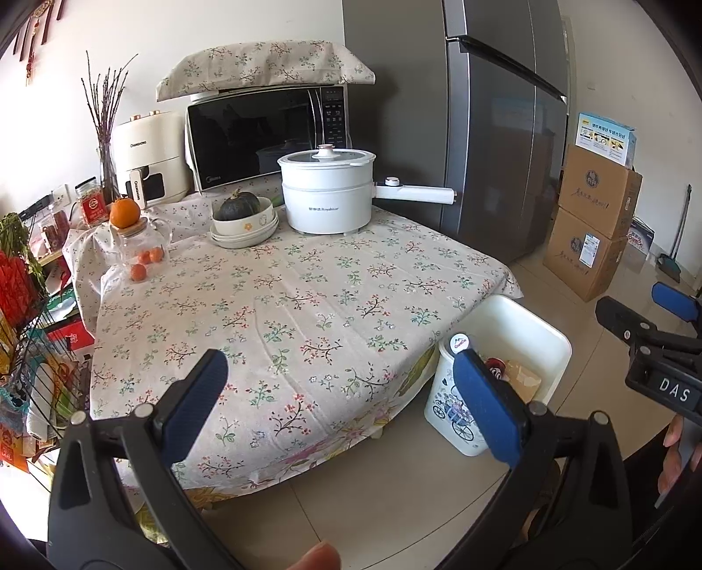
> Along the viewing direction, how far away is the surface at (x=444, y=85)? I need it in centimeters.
About 53.6 cm from the camera.
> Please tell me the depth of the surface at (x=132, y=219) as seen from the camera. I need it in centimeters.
47.0 cm from the camera.
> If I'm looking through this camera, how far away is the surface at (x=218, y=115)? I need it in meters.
Approximately 0.548 m.
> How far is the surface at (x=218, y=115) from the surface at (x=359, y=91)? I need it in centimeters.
About 57.5 cm apart.
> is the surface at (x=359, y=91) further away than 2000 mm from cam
Nope
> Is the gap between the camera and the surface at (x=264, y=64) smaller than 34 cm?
Nope
